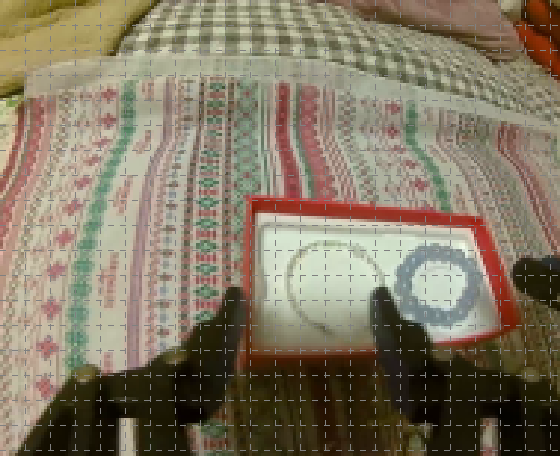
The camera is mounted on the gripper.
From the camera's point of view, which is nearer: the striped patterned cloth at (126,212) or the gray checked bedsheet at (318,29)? the striped patterned cloth
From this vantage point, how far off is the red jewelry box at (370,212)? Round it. about 20 centimeters
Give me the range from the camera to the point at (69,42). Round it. about 26 centimeters
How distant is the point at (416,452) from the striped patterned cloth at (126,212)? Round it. about 27 centimeters
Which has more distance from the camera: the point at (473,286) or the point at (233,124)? the point at (233,124)
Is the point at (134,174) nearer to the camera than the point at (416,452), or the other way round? the point at (416,452)
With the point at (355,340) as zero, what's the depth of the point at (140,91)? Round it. about 10 centimeters
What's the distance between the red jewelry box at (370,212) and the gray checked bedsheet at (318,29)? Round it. about 29 centimeters
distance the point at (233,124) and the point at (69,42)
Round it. about 24 centimeters
